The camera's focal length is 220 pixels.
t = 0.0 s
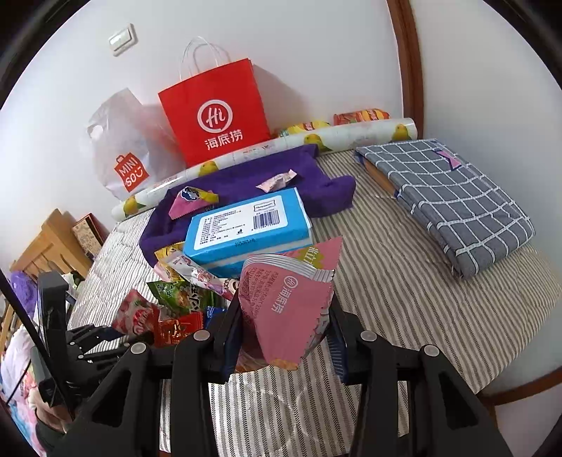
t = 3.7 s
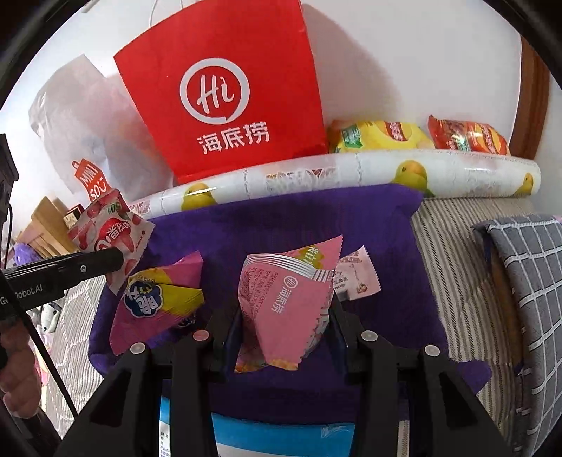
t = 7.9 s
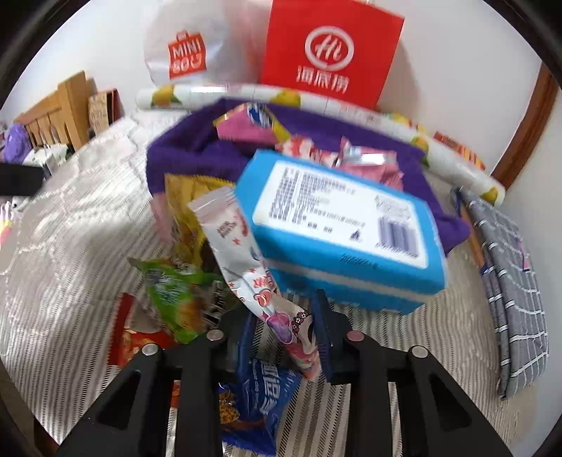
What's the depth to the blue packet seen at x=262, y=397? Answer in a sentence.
The blue packet seen at x=262, y=397 has a depth from the camera of 9.3 centimetres.
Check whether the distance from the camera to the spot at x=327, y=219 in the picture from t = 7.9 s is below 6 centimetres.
no
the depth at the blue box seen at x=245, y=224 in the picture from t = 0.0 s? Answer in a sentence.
The estimated depth of the blue box seen at x=245, y=224 in the picture from t = 0.0 s from the camera is 24.8 centimetres.
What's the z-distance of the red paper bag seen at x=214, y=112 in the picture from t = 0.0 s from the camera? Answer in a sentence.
Along the camera's viewing axis, the red paper bag seen at x=214, y=112 in the picture from t = 0.0 s is 42.0 centimetres out.
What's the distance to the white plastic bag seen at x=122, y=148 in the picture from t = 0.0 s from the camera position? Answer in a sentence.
Seen from the camera, the white plastic bag seen at x=122, y=148 in the picture from t = 0.0 s lies at a depth of 39.1 centimetres.
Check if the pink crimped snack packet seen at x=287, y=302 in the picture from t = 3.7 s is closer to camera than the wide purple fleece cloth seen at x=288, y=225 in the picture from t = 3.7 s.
yes
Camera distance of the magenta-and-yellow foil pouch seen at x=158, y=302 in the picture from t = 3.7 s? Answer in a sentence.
The magenta-and-yellow foil pouch seen at x=158, y=302 in the picture from t = 3.7 s lies at roughly 15.6 centimetres from the camera.
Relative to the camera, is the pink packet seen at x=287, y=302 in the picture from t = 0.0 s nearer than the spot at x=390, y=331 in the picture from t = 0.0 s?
yes
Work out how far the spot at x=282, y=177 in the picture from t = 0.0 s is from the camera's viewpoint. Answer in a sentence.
In camera coordinates, the spot at x=282, y=177 in the picture from t = 0.0 s has a depth of 39.9 centimetres.
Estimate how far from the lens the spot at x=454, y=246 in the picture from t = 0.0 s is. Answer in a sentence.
From the look of it, the spot at x=454, y=246 in the picture from t = 0.0 s is 19.3 centimetres from the camera.
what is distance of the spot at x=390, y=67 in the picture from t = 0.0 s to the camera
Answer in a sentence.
The spot at x=390, y=67 in the picture from t = 0.0 s appears at a camera distance of 45.6 centimetres.
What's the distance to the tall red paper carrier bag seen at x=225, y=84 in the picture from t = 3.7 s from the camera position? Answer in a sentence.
From the lens, the tall red paper carrier bag seen at x=225, y=84 in the picture from t = 3.7 s is about 18.1 centimetres away.
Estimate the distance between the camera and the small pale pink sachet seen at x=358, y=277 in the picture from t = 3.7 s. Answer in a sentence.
The camera is separated from the small pale pink sachet seen at x=358, y=277 in the picture from t = 3.7 s by 16.9 centimetres.
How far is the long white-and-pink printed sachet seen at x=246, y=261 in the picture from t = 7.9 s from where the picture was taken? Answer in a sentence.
Measured from the camera, the long white-and-pink printed sachet seen at x=246, y=261 in the picture from t = 7.9 s is 9.2 centimetres away.
